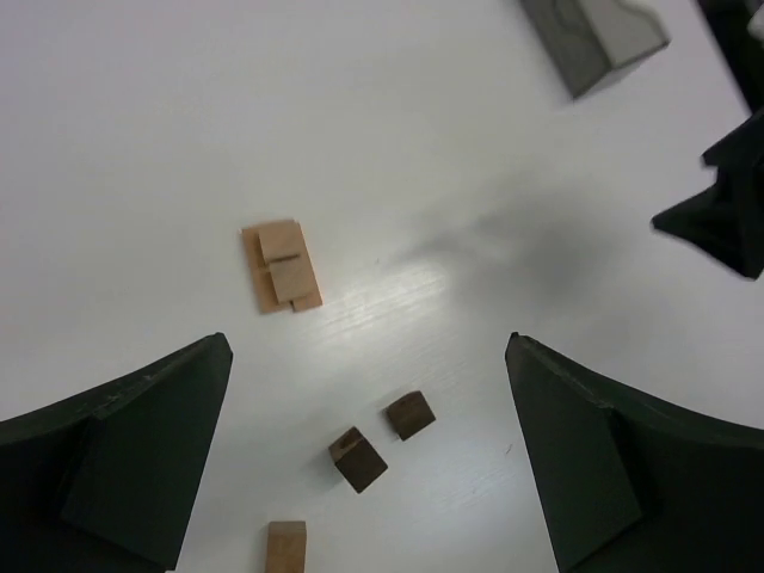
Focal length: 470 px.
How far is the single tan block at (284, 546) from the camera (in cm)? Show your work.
Physical size: about 3.1 cm
Edges: (266, 546), (306, 546)
Apparent size = 306 - 266 = 40 px
Depth = focal length * physical size / apparent size = 470 * 3.1 / 40 = 36.4 cm
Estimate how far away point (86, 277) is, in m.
0.389
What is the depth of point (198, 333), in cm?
40.1
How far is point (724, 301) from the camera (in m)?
0.521
